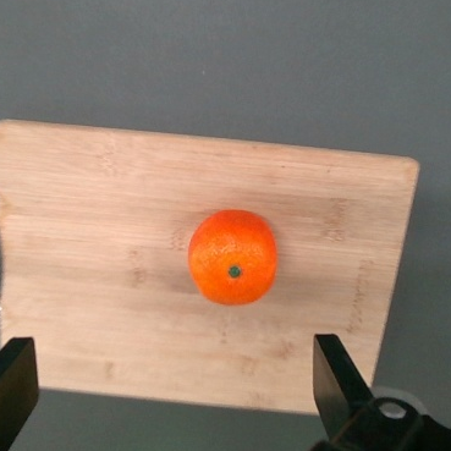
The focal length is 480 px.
axial distance tip to the wooden cutting board at x=100, y=212 (cm): 21.8
gripper-frame offset to the orange at x=231, y=254 (cm; positive means right and down and forward): [+2.7, -0.2, +16.1]
EE vertical move in image to aim at the wooden cutting board at x=100, y=212: up
